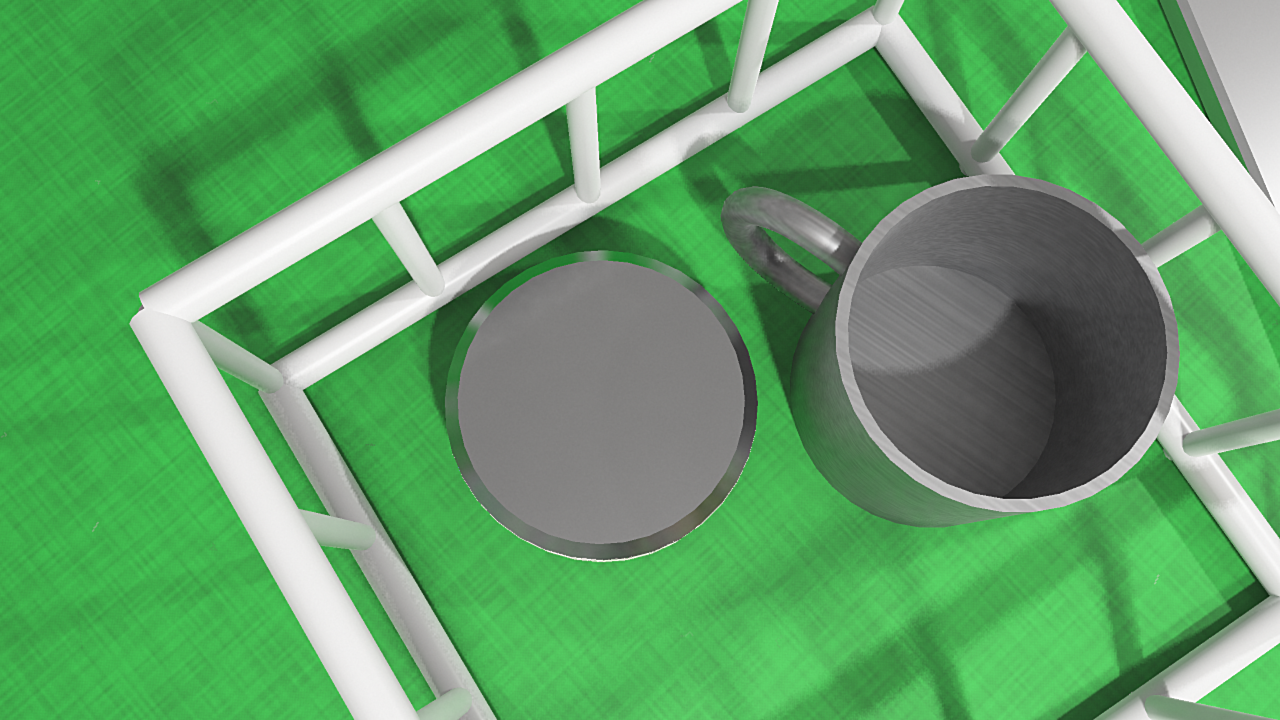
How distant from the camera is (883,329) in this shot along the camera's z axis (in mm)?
348

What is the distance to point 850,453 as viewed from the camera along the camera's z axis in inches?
11.65

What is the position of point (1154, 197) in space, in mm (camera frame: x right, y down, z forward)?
(160, -51, 361)

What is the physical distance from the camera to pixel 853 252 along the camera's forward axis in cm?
28.7

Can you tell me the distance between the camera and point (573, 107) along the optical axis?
27.7 cm

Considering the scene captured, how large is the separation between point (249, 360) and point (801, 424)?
154 mm

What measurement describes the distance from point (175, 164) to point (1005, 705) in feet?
0.971

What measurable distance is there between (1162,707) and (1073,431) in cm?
7.6

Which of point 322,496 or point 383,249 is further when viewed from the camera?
point 383,249

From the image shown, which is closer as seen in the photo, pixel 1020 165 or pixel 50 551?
pixel 50 551

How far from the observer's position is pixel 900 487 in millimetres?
284

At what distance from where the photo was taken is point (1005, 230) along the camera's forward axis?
31.1 cm

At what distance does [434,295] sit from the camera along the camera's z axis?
13.31 inches

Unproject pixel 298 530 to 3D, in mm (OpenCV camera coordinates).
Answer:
(-70, 35, 239)

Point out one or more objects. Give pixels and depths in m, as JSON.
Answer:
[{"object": "can", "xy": [601, 405], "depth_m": 0.311}]

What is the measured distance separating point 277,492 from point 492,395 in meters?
0.081

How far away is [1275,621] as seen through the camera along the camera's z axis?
324mm

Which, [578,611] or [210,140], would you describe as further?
[210,140]
